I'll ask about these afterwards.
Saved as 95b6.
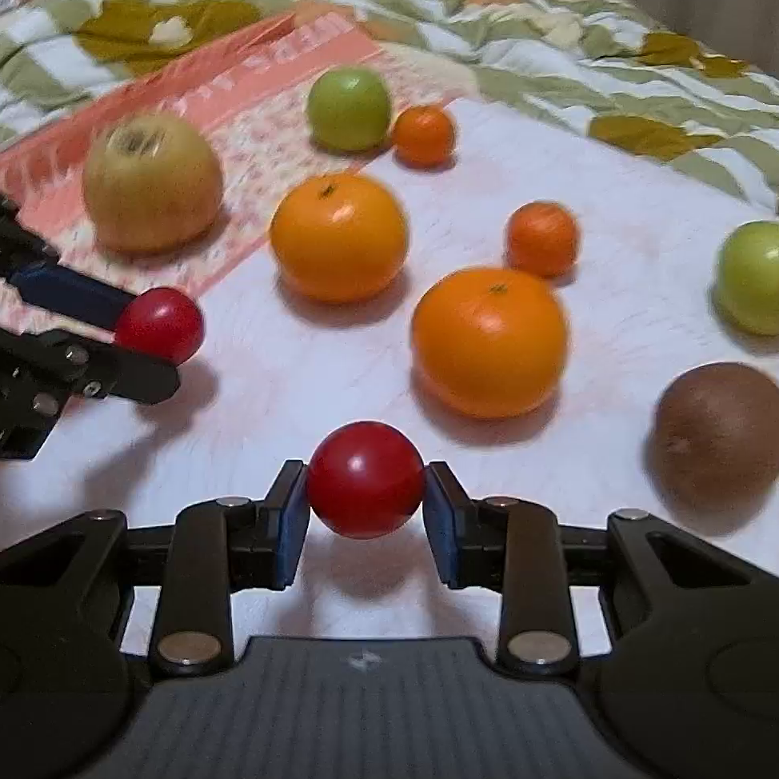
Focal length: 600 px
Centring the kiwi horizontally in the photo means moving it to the left.
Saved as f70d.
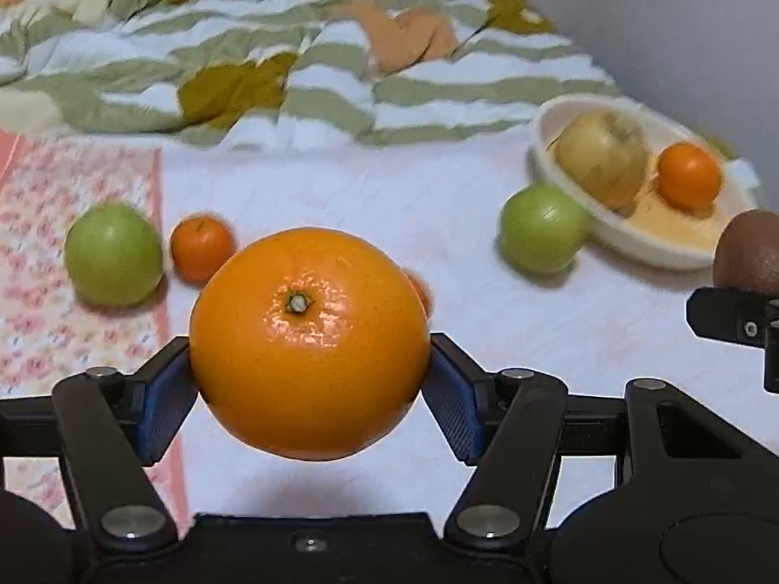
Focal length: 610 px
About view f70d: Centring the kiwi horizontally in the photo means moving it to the left.
